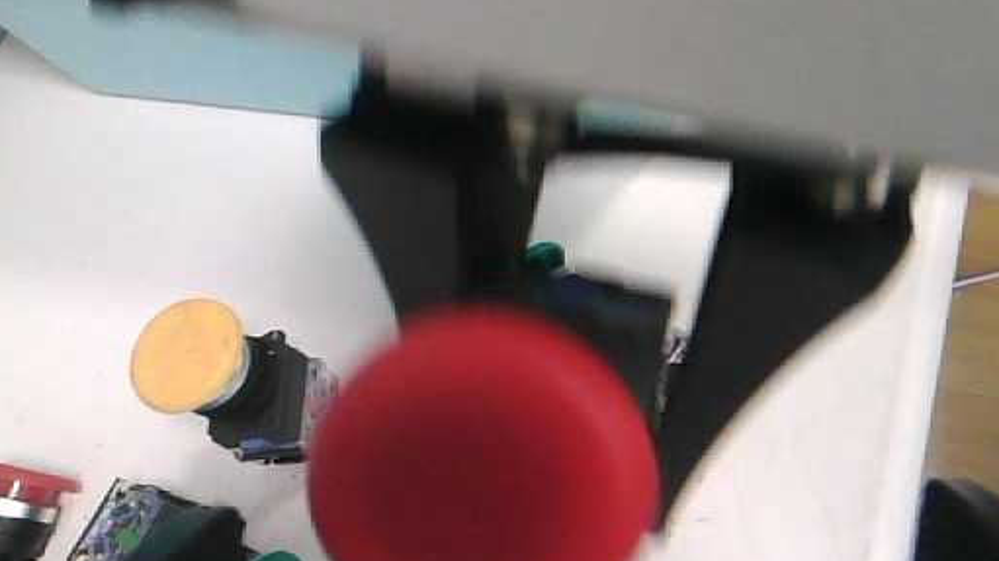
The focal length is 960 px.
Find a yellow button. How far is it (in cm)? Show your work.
Pixel: (188, 352)
Opposite edges: (131, 355), (243, 355)
Size in the image = 243 − 131 = 112 px
Physical size ≈ 3.7 cm
Distance from the camera = focal length × physical size ÷ size in the image = 960 × 3.7 ÷ 112 = 31.7 cm
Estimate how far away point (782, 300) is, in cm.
12.5
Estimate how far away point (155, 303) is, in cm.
40.2
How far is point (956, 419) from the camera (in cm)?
109.0
